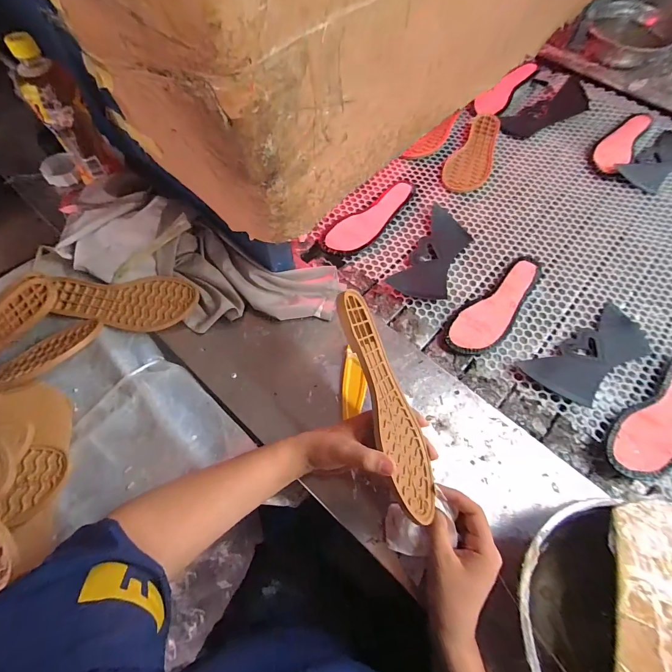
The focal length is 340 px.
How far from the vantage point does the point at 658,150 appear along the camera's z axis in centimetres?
70.2

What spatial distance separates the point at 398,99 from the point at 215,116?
0.817 feet

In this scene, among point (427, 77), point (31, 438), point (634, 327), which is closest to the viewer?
point (31, 438)

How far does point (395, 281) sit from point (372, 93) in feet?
0.868

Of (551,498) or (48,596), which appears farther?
(551,498)

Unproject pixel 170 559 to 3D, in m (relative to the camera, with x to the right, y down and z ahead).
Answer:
(-0.156, 0.212, 0.326)

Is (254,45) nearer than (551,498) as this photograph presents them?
Yes

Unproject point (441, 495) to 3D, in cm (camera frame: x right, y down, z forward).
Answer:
(10.7, 16.3, 35.1)

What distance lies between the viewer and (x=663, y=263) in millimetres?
581

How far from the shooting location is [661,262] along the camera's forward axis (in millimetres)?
582

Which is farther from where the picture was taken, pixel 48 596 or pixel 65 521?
pixel 65 521

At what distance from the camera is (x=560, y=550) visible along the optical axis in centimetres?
35.5

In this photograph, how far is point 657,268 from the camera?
22.80 inches

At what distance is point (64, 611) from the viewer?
0.739 ft

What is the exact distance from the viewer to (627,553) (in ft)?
1.062

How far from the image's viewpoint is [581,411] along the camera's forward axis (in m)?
0.464

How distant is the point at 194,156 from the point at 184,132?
0.030 metres

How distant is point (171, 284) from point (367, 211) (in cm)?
36.0

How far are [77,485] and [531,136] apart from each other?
3.265 ft

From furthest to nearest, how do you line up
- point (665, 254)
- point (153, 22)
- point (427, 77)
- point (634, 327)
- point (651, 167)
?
point (651, 167)
point (665, 254)
point (634, 327)
point (427, 77)
point (153, 22)

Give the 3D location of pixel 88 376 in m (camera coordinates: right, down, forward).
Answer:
(-0.344, 0.056, 0.478)

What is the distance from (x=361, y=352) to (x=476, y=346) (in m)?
0.247

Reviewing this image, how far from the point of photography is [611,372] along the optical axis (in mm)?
493
